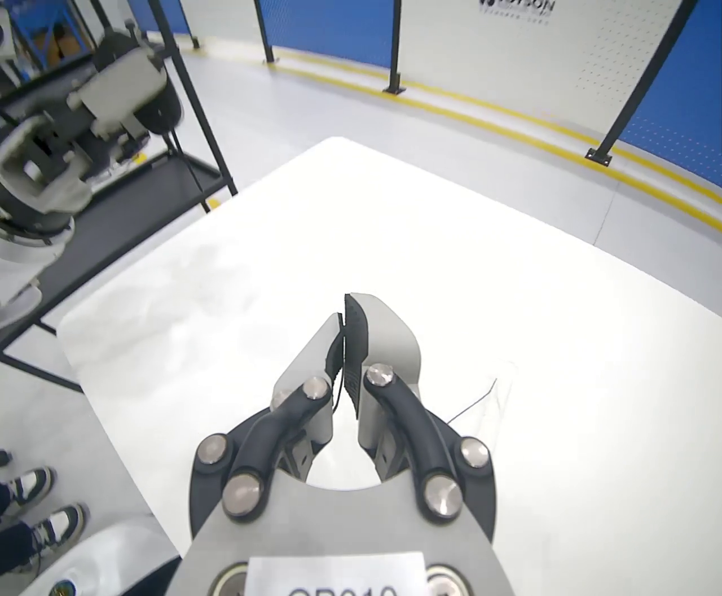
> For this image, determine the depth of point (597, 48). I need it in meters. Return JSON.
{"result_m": 1.086}
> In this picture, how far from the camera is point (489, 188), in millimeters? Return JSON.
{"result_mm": 1382}
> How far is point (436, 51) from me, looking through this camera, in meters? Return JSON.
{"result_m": 1.597}
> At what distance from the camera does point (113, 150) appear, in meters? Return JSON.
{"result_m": 0.162}
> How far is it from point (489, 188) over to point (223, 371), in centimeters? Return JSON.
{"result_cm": 155.5}
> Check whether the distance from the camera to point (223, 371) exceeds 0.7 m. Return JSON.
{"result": false}
